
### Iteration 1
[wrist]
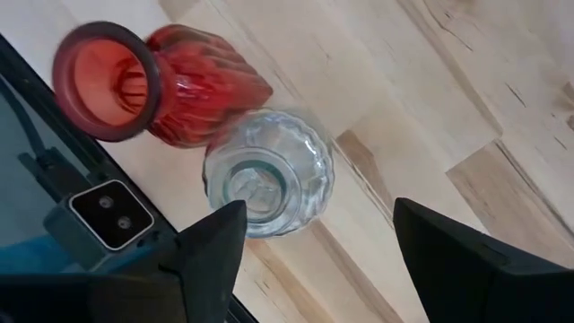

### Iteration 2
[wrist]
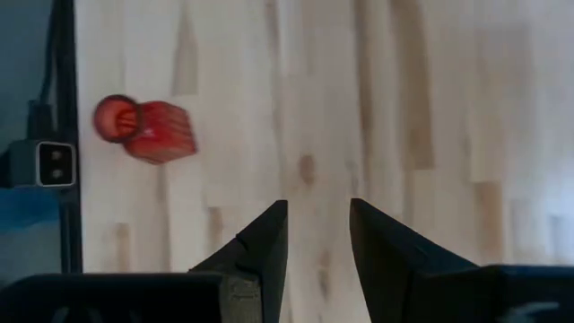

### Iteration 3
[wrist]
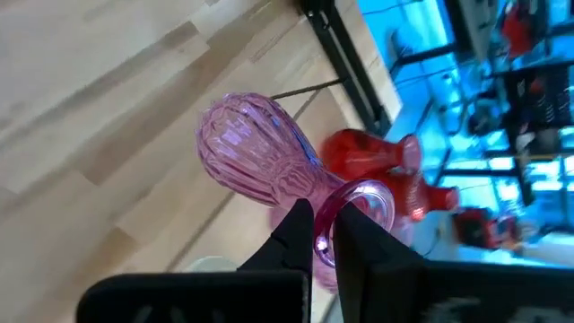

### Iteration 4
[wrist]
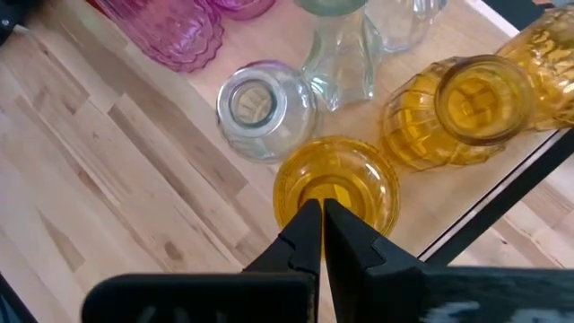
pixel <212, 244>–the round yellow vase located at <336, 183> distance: 33 cm
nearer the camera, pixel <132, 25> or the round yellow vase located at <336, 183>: The round yellow vase located at <336, 183>
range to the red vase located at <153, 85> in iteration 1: 9 cm
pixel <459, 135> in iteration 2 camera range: 34 cm
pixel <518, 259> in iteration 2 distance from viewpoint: 34 cm
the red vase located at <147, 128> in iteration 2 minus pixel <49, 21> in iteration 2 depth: -8 cm
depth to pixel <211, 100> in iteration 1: 14 cm
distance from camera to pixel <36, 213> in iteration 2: 31 cm
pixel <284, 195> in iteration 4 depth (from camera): 13 cm
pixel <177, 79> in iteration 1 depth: 12 cm
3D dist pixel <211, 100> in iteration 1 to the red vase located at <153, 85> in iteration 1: 4 cm
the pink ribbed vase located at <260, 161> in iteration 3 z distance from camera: 14 cm
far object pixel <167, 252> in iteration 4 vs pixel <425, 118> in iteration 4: Pixel <167, 252> in iteration 4
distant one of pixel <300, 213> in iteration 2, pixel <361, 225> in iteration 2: Pixel <300, 213> in iteration 2
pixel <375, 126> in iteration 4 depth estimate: 23 cm
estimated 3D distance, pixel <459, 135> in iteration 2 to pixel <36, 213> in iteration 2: 48 cm
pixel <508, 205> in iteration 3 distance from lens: 368 cm
